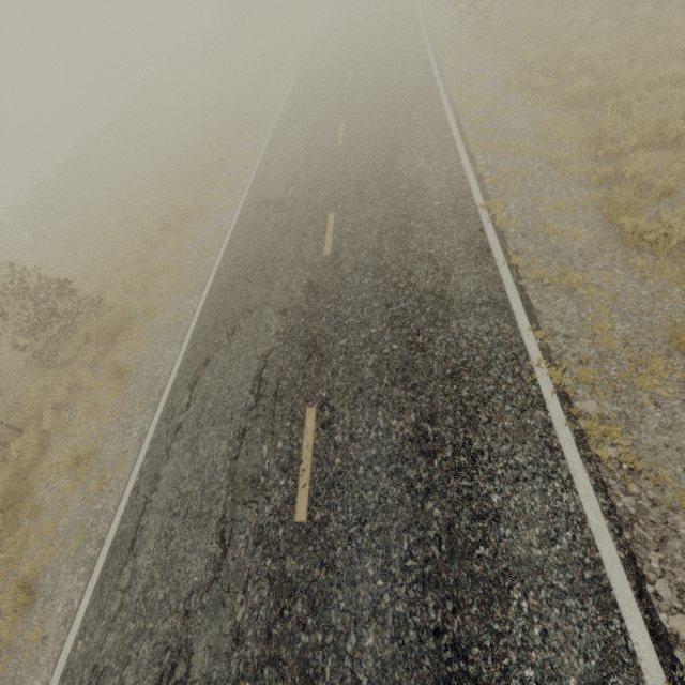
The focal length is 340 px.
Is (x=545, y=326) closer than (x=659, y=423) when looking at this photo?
No

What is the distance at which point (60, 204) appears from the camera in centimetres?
1973

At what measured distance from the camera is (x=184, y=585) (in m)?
4.88

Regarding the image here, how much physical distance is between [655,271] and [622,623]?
5.04 meters

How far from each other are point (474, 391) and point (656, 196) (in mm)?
5228

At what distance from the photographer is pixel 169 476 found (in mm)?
6129

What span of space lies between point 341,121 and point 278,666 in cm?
1517

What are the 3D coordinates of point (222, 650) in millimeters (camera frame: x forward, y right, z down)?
(4246, -1493, 3815)

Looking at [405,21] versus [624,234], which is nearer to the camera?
[624,234]

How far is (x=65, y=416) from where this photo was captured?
28.1 ft

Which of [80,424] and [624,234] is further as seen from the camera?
[80,424]

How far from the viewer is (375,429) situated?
5.28 metres

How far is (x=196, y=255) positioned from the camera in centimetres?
1123

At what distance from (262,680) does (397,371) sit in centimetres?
427

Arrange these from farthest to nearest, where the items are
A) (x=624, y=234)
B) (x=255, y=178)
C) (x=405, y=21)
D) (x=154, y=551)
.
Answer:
(x=405, y=21) > (x=255, y=178) > (x=624, y=234) > (x=154, y=551)

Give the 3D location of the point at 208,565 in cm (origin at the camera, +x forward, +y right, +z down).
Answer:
(492, -193, 321)

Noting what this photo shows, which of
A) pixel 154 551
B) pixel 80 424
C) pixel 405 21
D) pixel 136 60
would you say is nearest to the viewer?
pixel 154 551

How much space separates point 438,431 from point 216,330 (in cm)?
566

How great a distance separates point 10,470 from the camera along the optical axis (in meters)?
7.65

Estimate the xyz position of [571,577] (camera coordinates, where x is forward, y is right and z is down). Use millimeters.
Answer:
(3656, 2439, 2508)

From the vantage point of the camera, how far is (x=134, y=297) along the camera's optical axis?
10.9 metres
